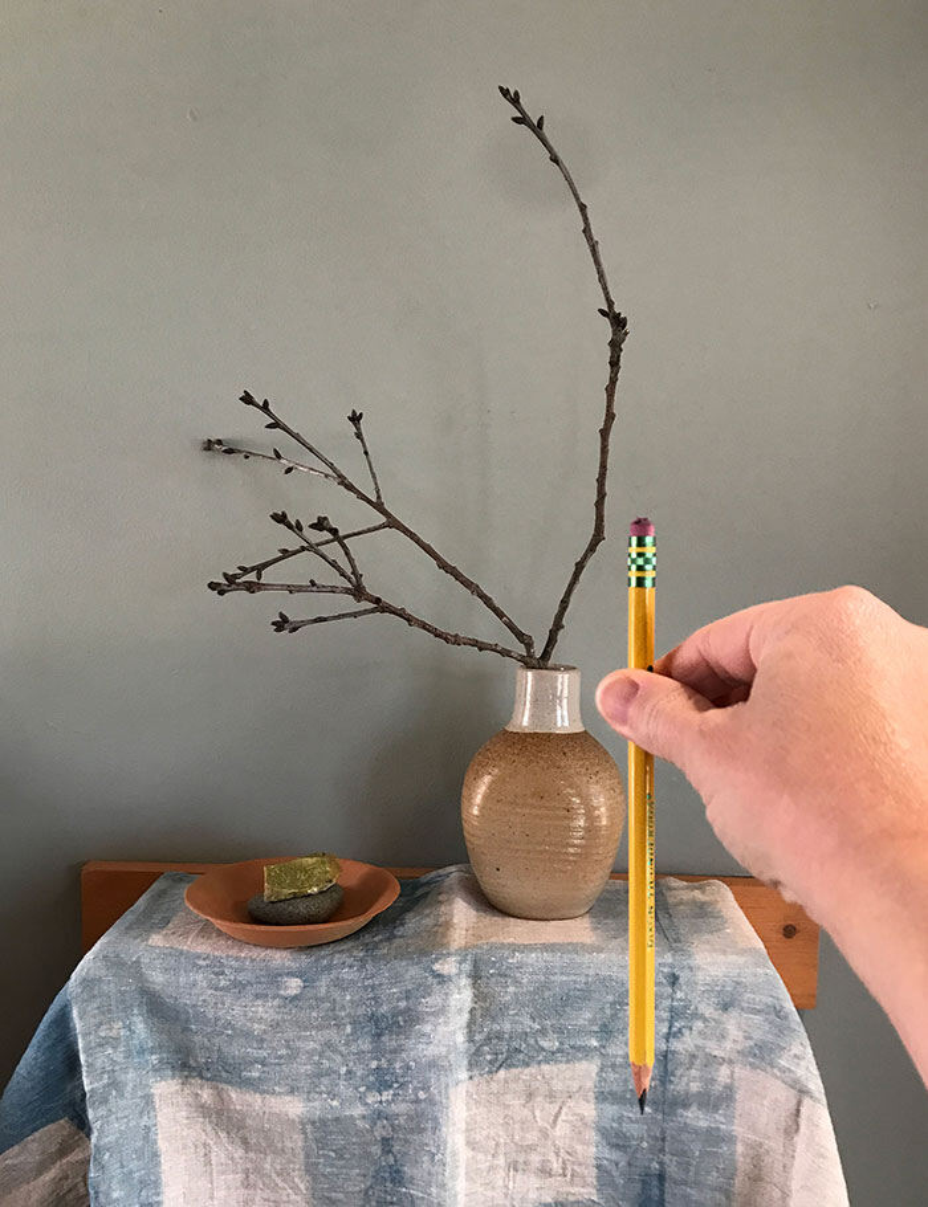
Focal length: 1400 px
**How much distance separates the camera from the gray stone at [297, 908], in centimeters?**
Roughly 94.1 cm.

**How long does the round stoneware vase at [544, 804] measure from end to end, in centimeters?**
It's about 16.9 cm long.

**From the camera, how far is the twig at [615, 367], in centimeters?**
99.6 cm or so.

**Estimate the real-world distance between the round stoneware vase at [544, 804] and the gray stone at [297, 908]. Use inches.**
Straight line: 7.1 in.

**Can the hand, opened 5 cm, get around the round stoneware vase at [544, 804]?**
no

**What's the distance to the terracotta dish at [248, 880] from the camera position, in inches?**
Around 40.9 in.

